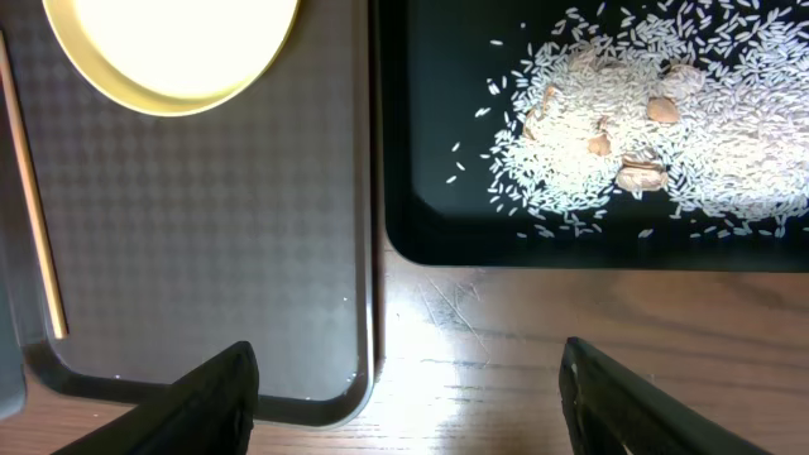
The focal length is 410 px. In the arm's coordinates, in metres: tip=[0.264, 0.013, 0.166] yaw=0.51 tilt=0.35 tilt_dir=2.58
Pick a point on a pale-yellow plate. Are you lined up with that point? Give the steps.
Pale-yellow plate: pixel (170, 54)
Spot straight below the gripper: (446, 251)
Offset right in the picture ≈ -0.192 m
Offset up in the picture ≈ 0.127 m
Picture right, in the arm's axes = (cos(yaw), sin(yaw)) = (cos(0.51), sin(0.51)) = (0.873, 0.488)
Picture up, in the arm's axes = (-sin(yaw), cos(yaw)) = (-0.488, 0.873)
Move = offset right × picture right + offset up × picture up = -0.192 × (0.873, 0.488) + 0.127 × (-0.488, 0.873) = (-0.230, 0.017) m
New position = tip + move = (0.264, 0.013) + (-0.230, 0.017) = (0.034, 0.030) m
Length of the move = √((-0.230)² + 0.017²) = 0.231 m
Lined up (within 0.02 m)? 0.231 ≥ 0.02, so no
